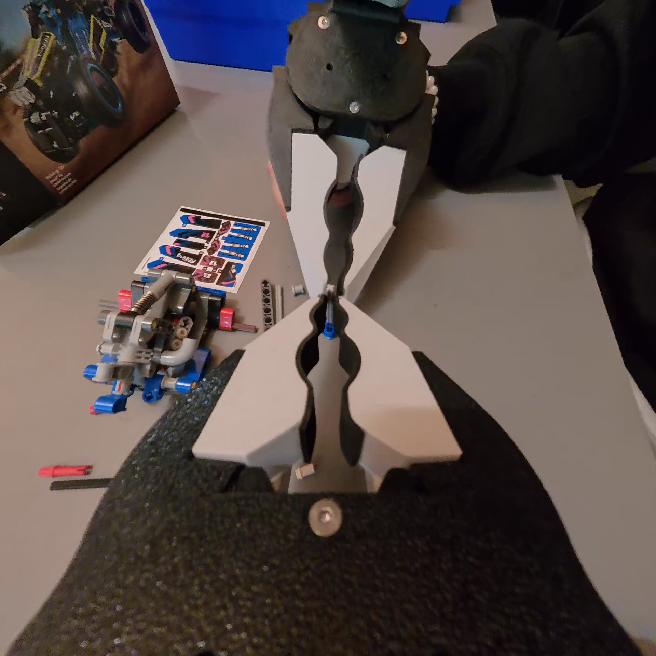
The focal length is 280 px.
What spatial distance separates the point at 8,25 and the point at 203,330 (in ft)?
0.807

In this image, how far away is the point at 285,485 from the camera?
0.473 ft

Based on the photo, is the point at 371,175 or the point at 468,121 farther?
the point at 468,121

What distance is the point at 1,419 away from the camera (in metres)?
0.162

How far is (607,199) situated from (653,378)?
0.188 meters

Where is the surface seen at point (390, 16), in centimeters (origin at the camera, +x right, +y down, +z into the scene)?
(3.2, -15.9, 14.0)

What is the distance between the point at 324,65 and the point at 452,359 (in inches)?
7.22

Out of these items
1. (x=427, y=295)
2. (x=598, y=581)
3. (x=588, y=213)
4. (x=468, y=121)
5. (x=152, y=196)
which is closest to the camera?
(x=598, y=581)

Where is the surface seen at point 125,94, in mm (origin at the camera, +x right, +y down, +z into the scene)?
(-196, -227, 268)

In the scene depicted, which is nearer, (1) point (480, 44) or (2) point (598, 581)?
(2) point (598, 581)

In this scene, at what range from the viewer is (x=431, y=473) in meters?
0.061

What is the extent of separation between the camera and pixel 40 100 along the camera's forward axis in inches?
8.33

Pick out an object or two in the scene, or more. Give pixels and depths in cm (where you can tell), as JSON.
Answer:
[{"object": "axle", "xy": [330, 309]}, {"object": "sticker sheet", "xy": [202, 245], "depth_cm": 23.0}, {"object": "small tan pin", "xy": [304, 470], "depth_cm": 14.8}]

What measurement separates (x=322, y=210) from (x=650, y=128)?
321mm

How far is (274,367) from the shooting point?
0.090m

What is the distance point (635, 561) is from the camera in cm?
13.6

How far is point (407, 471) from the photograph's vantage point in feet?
0.200

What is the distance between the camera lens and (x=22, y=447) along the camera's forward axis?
6.13 inches
